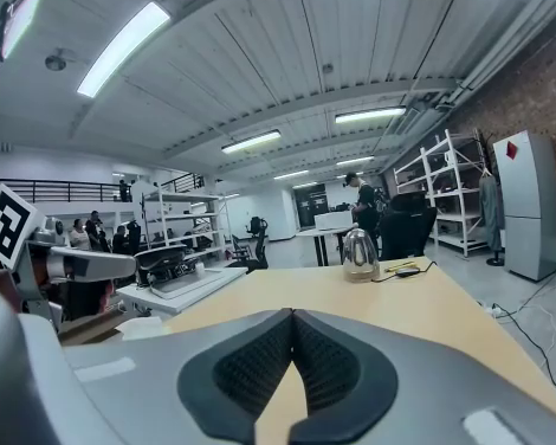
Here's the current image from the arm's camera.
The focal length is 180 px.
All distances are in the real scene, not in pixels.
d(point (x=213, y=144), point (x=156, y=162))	1.25 m.
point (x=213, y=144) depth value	3.61 m.
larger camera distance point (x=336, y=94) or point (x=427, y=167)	Point (x=427, y=167).
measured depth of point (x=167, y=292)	0.80 m.
